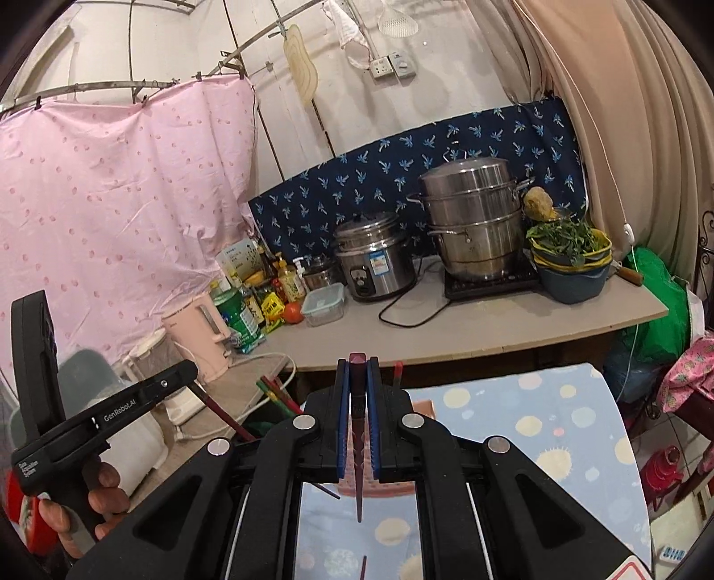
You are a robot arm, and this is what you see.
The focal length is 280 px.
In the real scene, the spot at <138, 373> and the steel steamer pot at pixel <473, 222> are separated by 1.00 m, point to point.
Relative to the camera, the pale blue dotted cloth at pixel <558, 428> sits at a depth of 0.33 m.
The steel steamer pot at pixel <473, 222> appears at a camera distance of 0.64 m.
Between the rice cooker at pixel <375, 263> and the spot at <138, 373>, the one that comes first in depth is the spot at <138, 373>.
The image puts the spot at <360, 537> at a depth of 0.30 m.
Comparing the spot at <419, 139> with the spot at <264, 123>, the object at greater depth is the spot at <264, 123>.
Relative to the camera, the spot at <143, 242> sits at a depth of 0.71 m.
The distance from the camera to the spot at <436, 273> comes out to 1.00 m.
